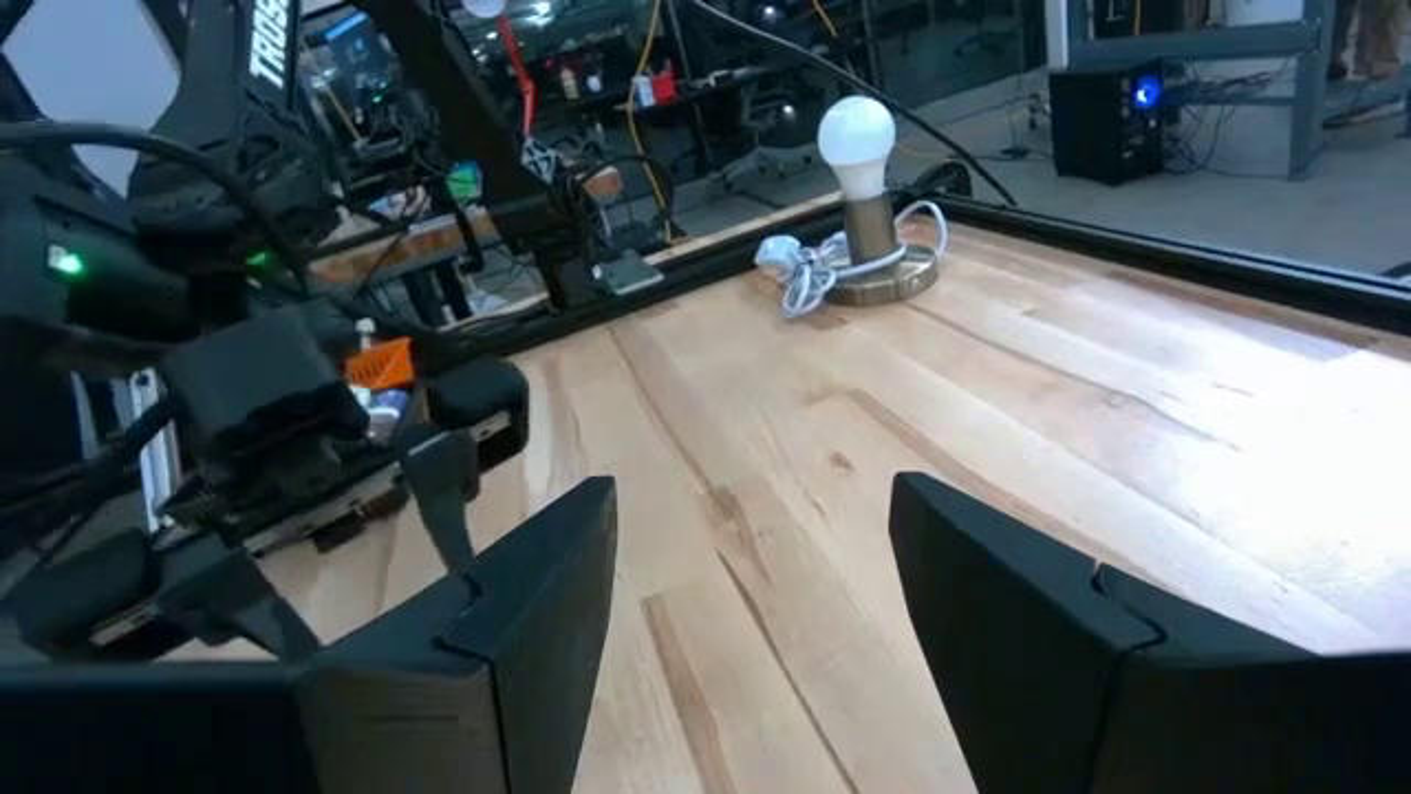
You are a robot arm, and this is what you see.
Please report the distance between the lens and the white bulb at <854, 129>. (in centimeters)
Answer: 57.5 centimeters
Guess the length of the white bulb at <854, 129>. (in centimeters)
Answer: 8.0 centimeters
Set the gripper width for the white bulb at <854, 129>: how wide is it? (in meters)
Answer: 0.056 meters
